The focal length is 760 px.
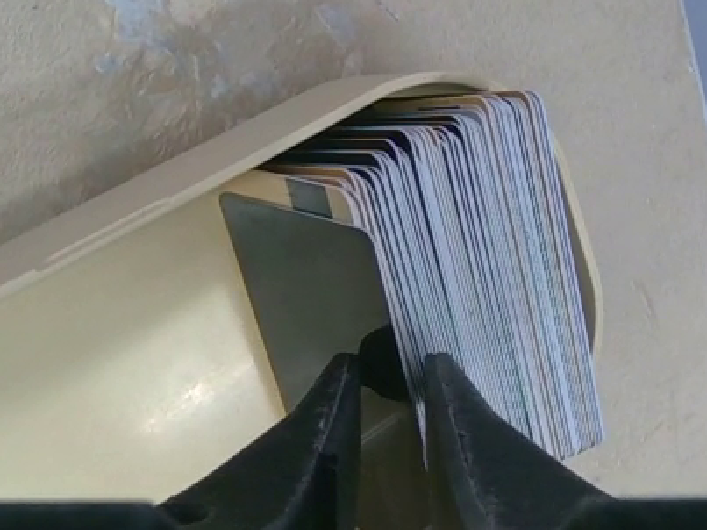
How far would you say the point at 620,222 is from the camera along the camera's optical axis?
24.3 cm

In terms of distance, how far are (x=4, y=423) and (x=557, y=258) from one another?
12.8 centimetres

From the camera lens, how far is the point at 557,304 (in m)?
0.157

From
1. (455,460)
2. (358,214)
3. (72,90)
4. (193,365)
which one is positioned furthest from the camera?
(193,365)

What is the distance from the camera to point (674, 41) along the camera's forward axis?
23.7 centimetres

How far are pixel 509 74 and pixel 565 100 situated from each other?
0.022m

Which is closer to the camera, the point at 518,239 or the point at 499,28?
the point at 518,239

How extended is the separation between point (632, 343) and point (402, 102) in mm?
142

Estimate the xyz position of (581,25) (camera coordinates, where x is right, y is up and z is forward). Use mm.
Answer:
(67, 70, 221)

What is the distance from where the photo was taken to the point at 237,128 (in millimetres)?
182

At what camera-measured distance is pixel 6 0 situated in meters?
0.160

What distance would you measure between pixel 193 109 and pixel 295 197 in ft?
0.147

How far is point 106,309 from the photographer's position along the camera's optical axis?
0.179m

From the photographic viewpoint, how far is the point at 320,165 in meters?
0.147

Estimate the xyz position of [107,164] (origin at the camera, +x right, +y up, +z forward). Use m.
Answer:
(-0.055, 0.022, 0.174)

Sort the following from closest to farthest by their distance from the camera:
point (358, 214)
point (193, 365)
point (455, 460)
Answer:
1. point (455, 460)
2. point (358, 214)
3. point (193, 365)

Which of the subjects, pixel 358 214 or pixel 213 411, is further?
pixel 213 411

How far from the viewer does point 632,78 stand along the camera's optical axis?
23.3 cm

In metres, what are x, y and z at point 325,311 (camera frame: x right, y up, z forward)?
(-0.006, -0.010, 0.161)

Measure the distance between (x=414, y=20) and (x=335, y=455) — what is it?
13.7 centimetres

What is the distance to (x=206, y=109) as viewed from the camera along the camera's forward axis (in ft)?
0.594

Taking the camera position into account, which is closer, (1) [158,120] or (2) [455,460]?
(2) [455,460]

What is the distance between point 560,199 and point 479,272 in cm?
2.4
